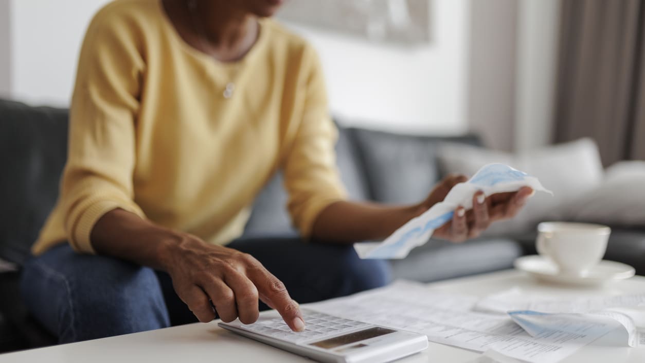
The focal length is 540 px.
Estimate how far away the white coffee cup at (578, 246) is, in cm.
93.1
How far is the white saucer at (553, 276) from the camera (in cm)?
96.6
